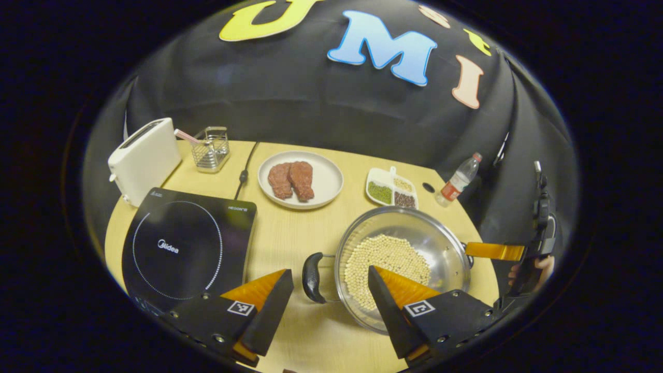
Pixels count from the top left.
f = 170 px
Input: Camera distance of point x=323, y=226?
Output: about 0.330 m
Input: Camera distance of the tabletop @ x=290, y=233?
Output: about 0.301 m
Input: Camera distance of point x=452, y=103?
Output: about 0.454 m
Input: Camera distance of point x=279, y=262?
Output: about 0.250 m
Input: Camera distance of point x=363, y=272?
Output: about 0.246 m
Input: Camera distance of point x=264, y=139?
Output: about 0.545 m
